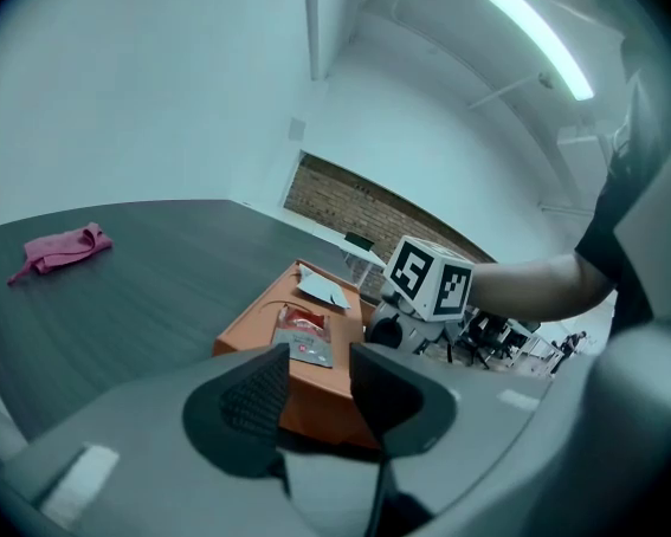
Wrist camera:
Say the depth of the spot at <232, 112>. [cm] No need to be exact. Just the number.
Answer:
58
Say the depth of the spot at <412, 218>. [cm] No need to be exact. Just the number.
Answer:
195
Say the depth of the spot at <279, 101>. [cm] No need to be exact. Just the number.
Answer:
89
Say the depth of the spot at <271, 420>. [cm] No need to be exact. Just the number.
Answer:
7
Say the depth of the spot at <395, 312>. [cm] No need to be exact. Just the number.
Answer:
22
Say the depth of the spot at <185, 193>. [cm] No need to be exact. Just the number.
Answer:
57
